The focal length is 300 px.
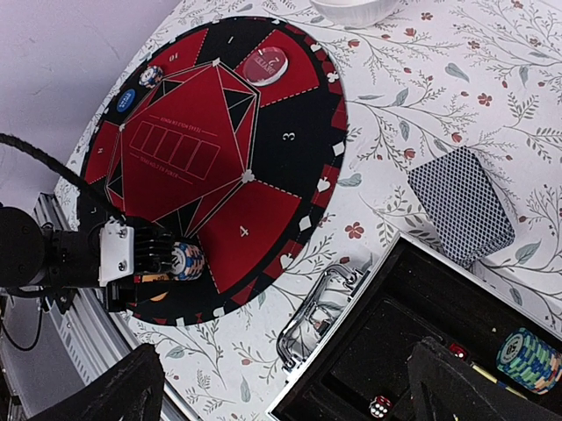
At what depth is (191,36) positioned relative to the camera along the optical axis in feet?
1.480

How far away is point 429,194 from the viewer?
230mm

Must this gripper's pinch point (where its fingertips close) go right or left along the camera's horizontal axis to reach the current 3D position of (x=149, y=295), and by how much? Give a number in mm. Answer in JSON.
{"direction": "left", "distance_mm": 131}

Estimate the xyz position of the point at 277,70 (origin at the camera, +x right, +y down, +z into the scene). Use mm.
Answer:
(-7, -172, 345)

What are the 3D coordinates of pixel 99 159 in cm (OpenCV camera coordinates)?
(-32.6, -8.9, 46.1)

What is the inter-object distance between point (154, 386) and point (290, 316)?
0.202m

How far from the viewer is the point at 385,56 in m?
0.305

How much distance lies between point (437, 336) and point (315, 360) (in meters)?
0.105

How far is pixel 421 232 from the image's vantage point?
25.0cm

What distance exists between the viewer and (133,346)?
0.345 metres

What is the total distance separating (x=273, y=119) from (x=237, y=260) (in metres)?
0.165

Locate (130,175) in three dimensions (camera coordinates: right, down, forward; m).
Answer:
(-0.230, -0.050, 0.413)

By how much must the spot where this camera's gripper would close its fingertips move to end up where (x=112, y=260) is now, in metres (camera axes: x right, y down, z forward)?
(-0.135, -0.012, 0.115)

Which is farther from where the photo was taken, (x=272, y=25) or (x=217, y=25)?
(x=217, y=25)

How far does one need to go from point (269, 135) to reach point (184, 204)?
0.133 meters

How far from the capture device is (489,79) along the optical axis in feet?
0.826

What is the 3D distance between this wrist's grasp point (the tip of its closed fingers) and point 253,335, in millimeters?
210

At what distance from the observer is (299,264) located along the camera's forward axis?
0.941 feet

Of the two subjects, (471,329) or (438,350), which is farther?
(471,329)

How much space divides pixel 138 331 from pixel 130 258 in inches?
8.15

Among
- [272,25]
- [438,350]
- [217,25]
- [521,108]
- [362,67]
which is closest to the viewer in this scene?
[438,350]

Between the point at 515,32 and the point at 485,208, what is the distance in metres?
0.253

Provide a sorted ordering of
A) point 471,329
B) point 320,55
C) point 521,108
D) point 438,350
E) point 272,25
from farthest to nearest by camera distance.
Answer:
point 272,25
point 320,55
point 521,108
point 471,329
point 438,350

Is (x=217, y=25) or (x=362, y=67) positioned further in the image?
(x=217, y=25)

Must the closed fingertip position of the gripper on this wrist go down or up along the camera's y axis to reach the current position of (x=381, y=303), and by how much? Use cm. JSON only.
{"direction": "down", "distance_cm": 2.9}

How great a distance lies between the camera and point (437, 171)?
23.4 centimetres

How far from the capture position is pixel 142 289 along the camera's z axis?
25.6cm
